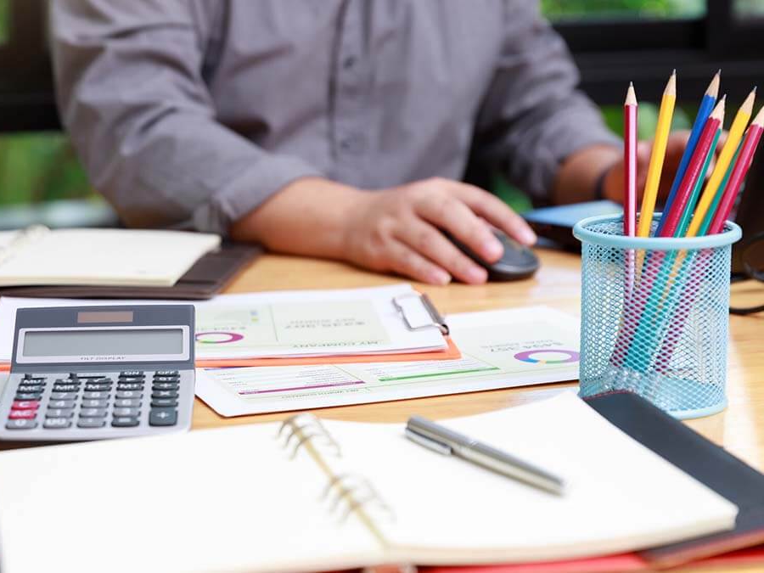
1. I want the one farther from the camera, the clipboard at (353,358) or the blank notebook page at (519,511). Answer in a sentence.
Of the clipboard at (353,358) and the blank notebook page at (519,511), the more distant from the viewpoint is the clipboard.
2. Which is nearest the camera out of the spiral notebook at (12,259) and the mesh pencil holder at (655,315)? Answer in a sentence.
When the spiral notebook at (12,259) and the mesh pencil holder at (655,315) are compared by distance to the camera, the closer is the mesh pencil holder.
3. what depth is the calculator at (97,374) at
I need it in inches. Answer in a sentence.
From the viewpoint of this photo, the calculator at (97,374) is 33.5 inches away.
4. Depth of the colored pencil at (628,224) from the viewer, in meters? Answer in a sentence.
The z-distance from the camera to the colored pencil at (628,224) is 0.832 meters.
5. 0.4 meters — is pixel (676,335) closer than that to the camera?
no
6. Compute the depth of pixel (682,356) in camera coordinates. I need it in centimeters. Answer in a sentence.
Relative to the camera, pixel (682,356) sits at a depth of 81.7 centimeters.
